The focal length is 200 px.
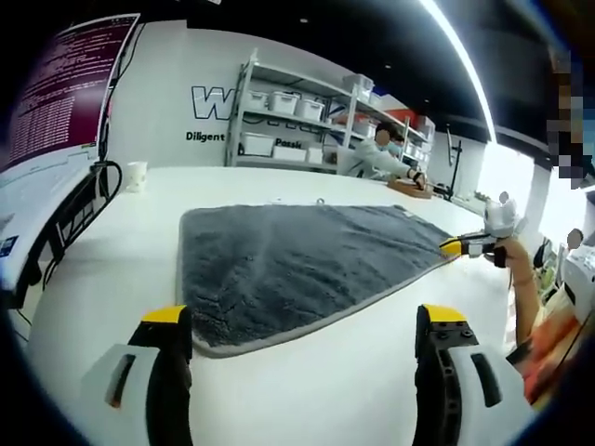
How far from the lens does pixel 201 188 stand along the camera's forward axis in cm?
54.1

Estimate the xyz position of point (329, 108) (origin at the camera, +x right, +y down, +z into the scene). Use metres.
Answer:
(0.477, -1.938, 2.923)

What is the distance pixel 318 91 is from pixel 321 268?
3.016m

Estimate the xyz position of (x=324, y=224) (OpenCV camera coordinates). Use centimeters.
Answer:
(4.9, 0.4, 40.6)

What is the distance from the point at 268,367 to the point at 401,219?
22.01 inches

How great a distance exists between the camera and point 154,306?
0.143 meters

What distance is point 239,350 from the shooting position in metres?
0.129

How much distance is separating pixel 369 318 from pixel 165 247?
28.8cm

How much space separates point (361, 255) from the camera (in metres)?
0.307

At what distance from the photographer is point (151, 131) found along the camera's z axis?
1.698 metres

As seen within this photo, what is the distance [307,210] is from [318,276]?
9.85 inches

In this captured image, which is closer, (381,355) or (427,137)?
(381,355)

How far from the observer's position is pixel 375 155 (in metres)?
1.517

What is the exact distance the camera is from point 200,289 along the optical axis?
0.177m

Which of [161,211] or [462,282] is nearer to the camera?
[462,282]

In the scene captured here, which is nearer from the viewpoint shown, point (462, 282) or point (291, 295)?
point (291, 295)

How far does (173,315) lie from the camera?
3.26 inches
